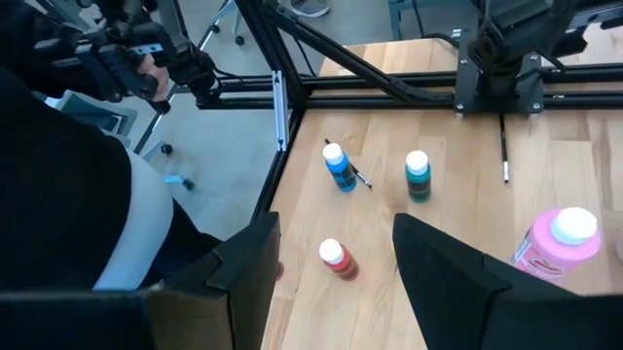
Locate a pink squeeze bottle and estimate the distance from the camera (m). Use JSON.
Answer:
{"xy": [560, 242], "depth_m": 0.277}

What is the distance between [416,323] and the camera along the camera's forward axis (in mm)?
405

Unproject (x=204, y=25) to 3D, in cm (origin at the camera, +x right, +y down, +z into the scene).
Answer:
(-94.3, -131.9, 282.2)

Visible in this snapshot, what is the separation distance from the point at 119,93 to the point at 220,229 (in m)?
1.27

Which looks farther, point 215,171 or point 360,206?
point 215,171

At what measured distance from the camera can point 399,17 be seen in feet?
5.82

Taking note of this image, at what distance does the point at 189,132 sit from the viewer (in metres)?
2.11

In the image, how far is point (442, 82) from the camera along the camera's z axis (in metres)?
0.57

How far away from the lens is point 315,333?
437mm

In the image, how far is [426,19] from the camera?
6.136 feet

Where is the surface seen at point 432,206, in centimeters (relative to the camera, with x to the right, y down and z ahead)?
(18.5, 5.1, 47.6)

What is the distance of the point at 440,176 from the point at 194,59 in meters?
0.54

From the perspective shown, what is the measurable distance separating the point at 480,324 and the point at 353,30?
2.23 metres

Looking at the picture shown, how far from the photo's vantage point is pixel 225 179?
5.848ft

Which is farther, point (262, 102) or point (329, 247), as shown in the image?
point (262, 102)

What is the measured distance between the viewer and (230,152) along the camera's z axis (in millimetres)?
1881

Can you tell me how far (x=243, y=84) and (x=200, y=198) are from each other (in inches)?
45.71

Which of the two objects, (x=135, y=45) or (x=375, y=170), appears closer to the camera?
(x=135, y=45)
